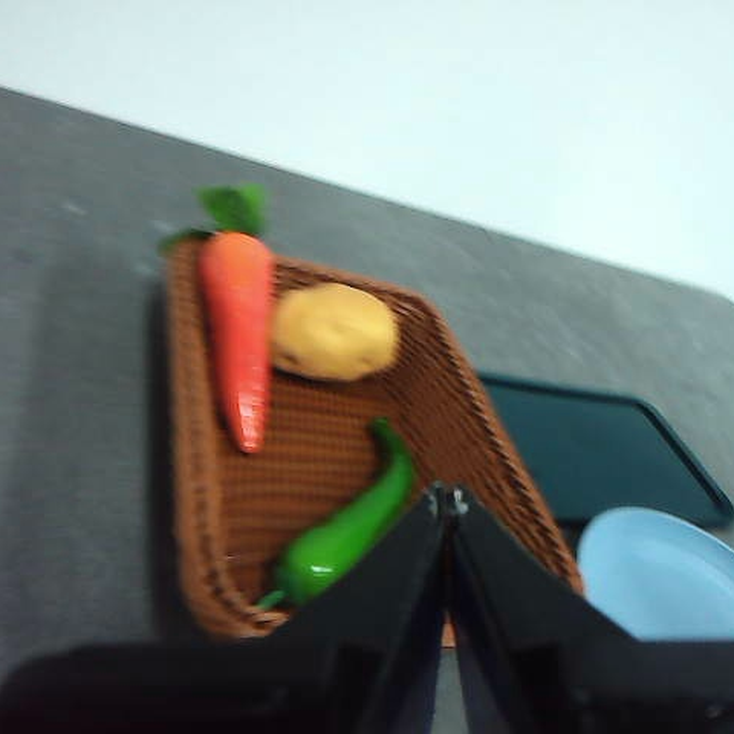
The vector from the green pepper near column 347, row 525 to the basket near column 321, row 459 has a length of 0.082 m.
Checking the orange carrot against the green pepper, the one with less depth is the green pepper.
From where the picture was taken, the potato is about 0.437 m away.
The basket appears at a camera distance of 0.416 m.
The physical width of the potato comes out to 0.084 m.
The orange carrot near column 239, row 334 and the potato near column 335, row 332 sit about 0.061 m from each other.
